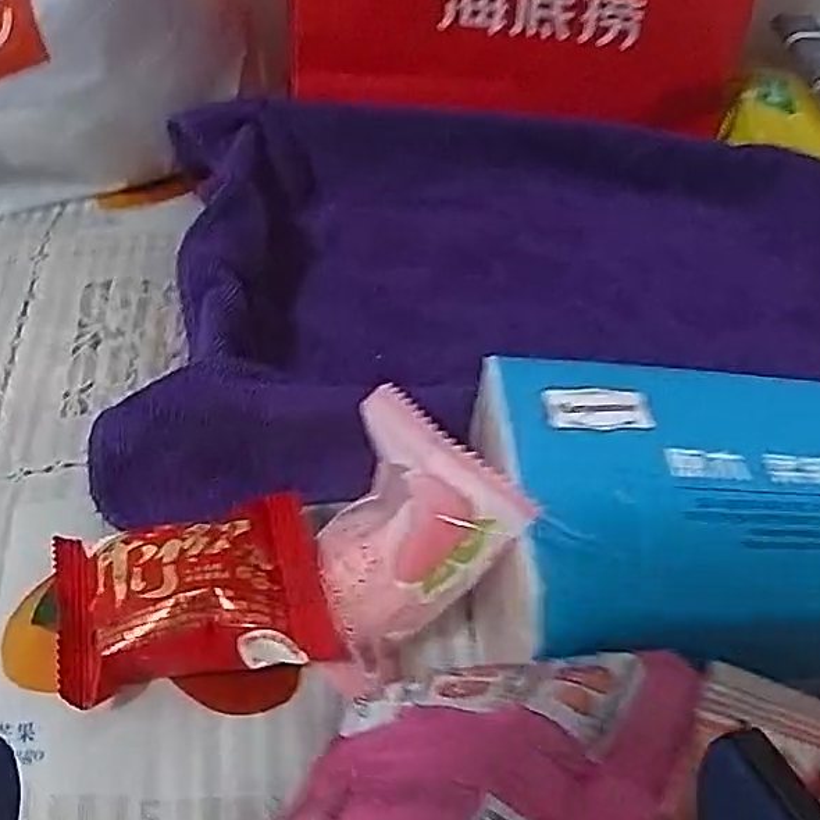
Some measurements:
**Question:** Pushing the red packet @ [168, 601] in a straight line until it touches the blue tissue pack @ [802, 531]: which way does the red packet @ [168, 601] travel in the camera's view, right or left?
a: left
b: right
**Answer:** b

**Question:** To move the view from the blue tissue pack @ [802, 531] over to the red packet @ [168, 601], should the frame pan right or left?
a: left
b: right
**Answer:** a

